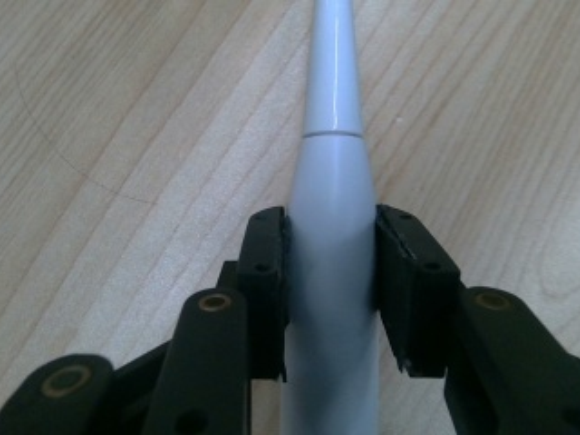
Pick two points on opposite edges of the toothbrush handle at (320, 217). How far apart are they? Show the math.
True size ≈ 2.0 cm
Endpoints: (288, 216), (373, 219)
Size in the image = √((373 − 288)² + (219 − 216)²) = 85 px
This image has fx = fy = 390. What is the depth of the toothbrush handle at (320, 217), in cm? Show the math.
Distance = focal length × true size ÷ size in the image = 390 × 2.0 ÷ 85 = 9.2 cm
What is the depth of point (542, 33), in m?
0.12
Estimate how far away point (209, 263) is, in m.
0.12
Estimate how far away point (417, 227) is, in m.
0.09
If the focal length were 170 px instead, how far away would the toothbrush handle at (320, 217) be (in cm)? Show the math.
Distance = focal length × true size ÷ size in the image = 170 × 2.0 ÷ 85 = 4.0 cm
